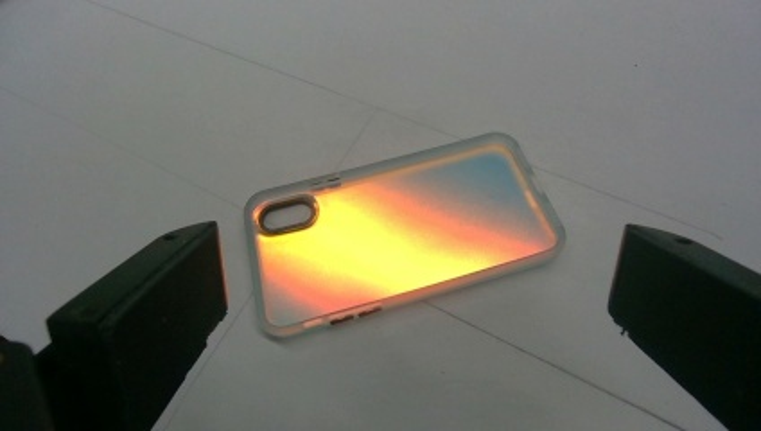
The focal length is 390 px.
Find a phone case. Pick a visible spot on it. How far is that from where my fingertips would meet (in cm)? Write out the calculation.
Where the fingertips would meet: pixel (410, 238), depth ≈ 11.2 cm
Phone case: pixel (431, 219), depth ≈ 20.1 cm
Ahead = object depth - fingertip depth = 20.1 - 11.2 = 8.9 cm
Right of the fingertips ≈ 1.8 cm
Down from the fingertips ≈ -0.4 cm
Total distance = √(ahead² + right² + down²) = √(8.9² + 1.8² + (-0.4)²) = 9.1 cm
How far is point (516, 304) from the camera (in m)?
0.181
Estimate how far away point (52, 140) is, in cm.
24.2
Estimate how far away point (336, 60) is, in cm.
25.6
